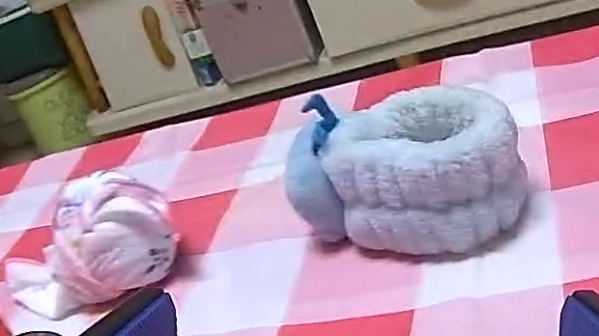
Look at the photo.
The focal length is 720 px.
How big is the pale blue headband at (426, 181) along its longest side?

9.5 centimeters

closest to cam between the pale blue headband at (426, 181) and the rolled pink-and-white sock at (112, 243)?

the pale blue headband

